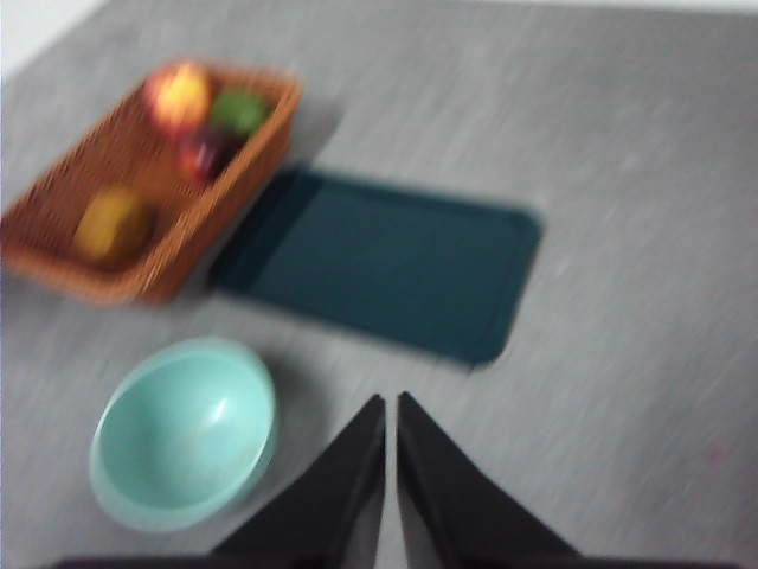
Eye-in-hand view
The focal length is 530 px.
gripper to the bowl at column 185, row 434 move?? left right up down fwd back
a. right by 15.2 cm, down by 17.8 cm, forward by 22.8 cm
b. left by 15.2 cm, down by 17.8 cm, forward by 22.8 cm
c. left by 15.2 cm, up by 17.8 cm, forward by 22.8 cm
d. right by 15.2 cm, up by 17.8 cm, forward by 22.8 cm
b. left by 15.2 cm, down by 17.8 cm, forward by 22.8 cm
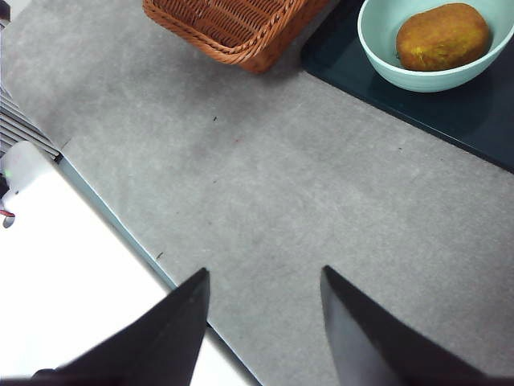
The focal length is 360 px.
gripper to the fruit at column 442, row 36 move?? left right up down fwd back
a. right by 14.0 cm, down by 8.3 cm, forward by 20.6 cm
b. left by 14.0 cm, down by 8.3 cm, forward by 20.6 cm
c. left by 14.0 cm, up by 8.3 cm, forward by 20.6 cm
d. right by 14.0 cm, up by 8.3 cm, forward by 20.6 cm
d. right by 14.0 cm, up by 8.3 cm, forward by 20.6 cm
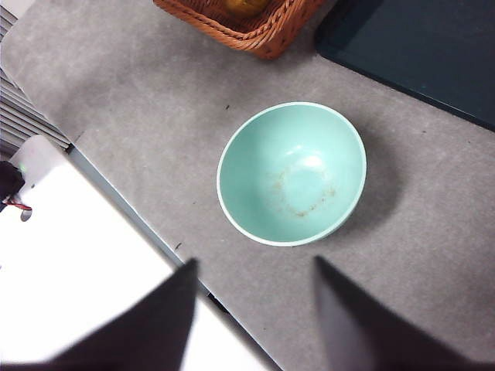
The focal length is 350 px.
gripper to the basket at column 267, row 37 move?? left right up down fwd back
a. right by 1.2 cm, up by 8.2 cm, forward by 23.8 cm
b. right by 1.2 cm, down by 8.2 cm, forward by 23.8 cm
a. right by 1.2 cm, up by 8.2 cm, forward by 23.8 cm
